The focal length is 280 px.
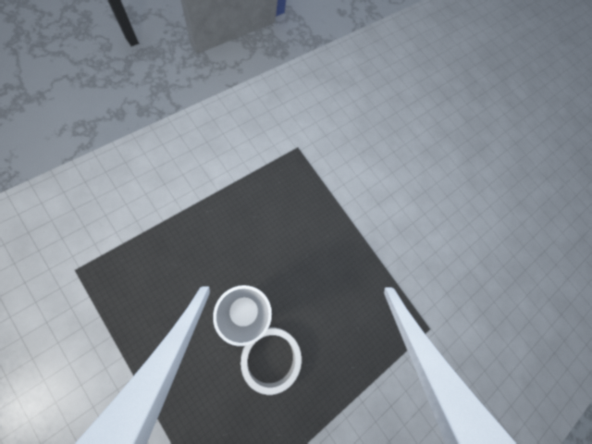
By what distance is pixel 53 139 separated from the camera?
1401mm

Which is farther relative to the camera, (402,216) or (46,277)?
(402,216)

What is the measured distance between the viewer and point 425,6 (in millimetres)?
752

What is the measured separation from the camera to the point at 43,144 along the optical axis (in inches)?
54.59

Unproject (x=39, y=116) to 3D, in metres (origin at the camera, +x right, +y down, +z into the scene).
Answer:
(-1.286, -0.531, 1.420)

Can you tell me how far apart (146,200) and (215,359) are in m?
0.295

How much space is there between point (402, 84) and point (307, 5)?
169.4 centimetres

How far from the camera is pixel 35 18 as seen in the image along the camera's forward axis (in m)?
1.558

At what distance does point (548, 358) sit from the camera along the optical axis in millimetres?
546

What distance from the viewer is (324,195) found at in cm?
55.7

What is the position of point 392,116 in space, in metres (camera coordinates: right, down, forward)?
(0.218, -0.239, 0.639)

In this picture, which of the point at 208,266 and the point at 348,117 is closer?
the point at 208,266

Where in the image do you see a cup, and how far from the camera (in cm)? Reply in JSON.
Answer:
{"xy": [241, 315], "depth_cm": 47.0}

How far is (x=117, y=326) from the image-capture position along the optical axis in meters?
0.441

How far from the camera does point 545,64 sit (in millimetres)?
770

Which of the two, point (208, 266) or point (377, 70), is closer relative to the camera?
point (208, 266)

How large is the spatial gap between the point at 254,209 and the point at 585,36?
3.619 ft

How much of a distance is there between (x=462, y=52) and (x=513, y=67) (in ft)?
0.484
